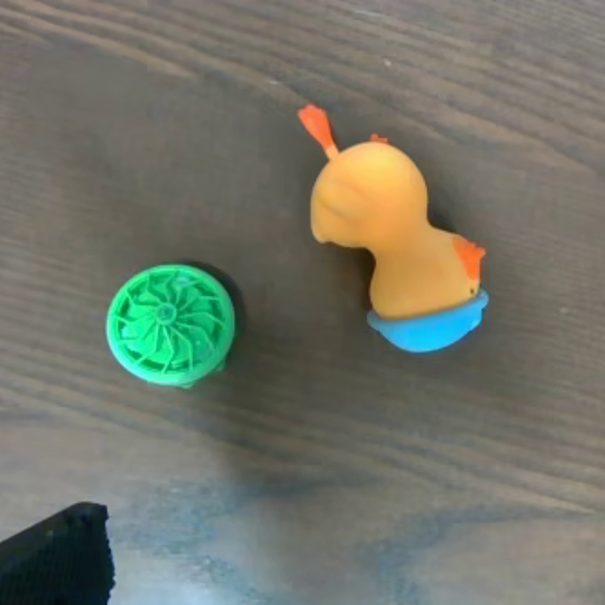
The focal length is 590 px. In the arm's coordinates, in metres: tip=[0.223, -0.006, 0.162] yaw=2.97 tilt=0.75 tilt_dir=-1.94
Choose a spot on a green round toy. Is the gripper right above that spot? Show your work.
Green round toy: pixel (171, 309)
Going straight down, the gripper lands at: (309, 509)
Error right in the picture ≈ -0.062 m
Error up in the picture ≈ 0.079 m
Picture right, in the arm's axes = (cos(yaw), sin(yaw)) = (cos(2.97), sin(2.97)) = (-0.985, 0.171)
Picture up, in the arm's axes = (-sin(yaw), cos(yaw)) = (-0.171, -0.985)
Move = error right * picture right + error up * picture up = -0.062 * (-0.985, 0.171) + 0.079 * (-0.171, -0.985) = (0.048, -0.088) m
Goal = tip + move = (0.223, -0.006) + (0.048, -0.088) = (0.271, -0.094) m
Distance to move = sqrt(0.048^2 + (-0.088)^2) = 0.100 m
Lined up (within 0.02 m)? 0.100 >= 0.02, so no
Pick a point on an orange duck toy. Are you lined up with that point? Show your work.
Orange duck toy: pixel (369, 197)
Going straight down, the gripper lands at: (309, 509)
Error right in the picture ≈ 0.016 m
Error up in the picture ≈ 0.128 m
Picture right, in the arm's axes = (cos(yaw), sin(yaw)) = (cos(2.97), sin(2.97)) = (-0.985, 0.171)
Picture up, in the arm's axes = (-sin(yaw), cos(yaw)) = (-0.171, -0.985)
Move = error right * picture right + error up * picture up = 0.016 * (-0.985, 0.171) + 0.128 * (-0.171, -0.985) = (-0.038, -0.123) m
Goal = tip + move = (0.223, -0.006) + (-0.038, -0.123) = (0.185, -0.129) m
Distance to move = sqrt((-0.038)^2 + (-0.123)^2) = 0.129 m
Lined up (within 0.02 m)? 0.129 >= 0.02, so no
